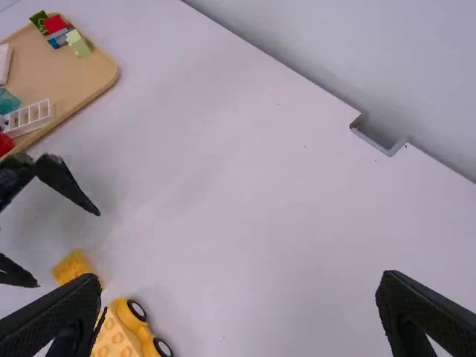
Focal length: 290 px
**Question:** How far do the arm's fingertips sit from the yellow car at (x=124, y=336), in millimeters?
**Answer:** 230 mm

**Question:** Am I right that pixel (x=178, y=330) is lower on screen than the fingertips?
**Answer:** yes

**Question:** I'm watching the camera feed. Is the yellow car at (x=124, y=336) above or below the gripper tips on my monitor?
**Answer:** below

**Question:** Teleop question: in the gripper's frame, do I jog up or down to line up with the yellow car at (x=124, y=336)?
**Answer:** down

